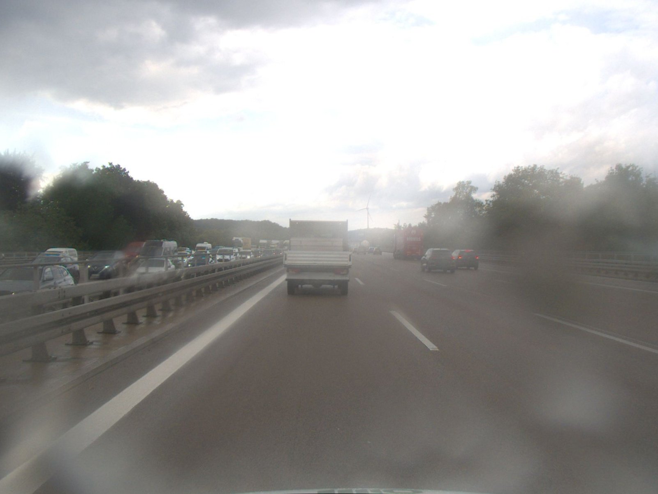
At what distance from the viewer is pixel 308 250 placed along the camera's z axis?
814 inches

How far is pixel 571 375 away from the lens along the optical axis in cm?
809

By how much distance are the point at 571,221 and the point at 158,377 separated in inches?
2645

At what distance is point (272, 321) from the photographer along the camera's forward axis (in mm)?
13729

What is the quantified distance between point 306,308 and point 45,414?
10.9m

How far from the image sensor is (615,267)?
40.4m

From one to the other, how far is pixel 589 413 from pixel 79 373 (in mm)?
5426

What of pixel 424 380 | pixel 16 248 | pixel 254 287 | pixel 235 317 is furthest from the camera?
pixel 16 248

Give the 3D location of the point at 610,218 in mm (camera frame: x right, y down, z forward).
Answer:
(27492, -2611, 64648)

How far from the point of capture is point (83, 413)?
6.04 meters

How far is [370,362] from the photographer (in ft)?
29.5

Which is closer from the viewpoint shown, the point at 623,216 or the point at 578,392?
the point at 578,392

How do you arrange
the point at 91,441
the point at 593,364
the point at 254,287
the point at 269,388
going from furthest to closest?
the point at 254,287, the point at 593,364, the point at 269,388, the point at 91,441

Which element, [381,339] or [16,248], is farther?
[16,248]

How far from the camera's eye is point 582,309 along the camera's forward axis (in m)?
17.4

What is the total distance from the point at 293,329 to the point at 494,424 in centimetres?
686

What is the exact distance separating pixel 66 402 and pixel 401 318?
913 cm

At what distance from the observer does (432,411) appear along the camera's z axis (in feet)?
20.6

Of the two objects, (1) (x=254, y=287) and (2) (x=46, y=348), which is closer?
(2) (x=46, y=348)

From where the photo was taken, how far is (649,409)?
6449mm

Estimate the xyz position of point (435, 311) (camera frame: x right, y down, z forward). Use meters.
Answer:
(2.64, 1.51, 16.40)

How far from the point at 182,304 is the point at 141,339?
5.95m

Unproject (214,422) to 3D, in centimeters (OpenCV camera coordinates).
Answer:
(-101, 147, 589)
